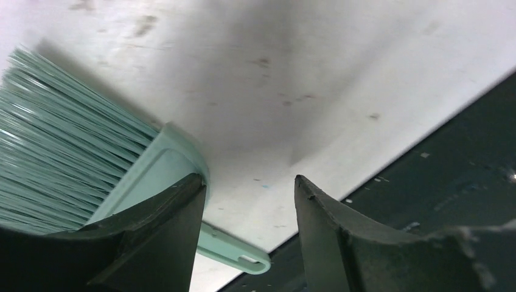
1. Sideways adjustment for the green plastic hand brush located at [72, 151]? Use cm.
left: 9.2
